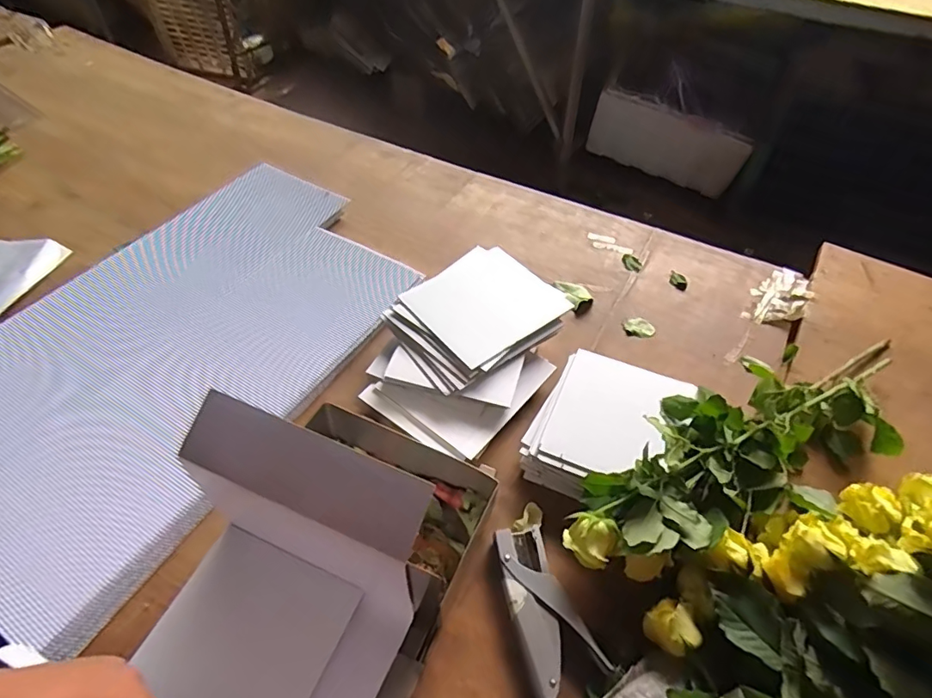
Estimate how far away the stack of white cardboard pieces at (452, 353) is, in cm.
68.3
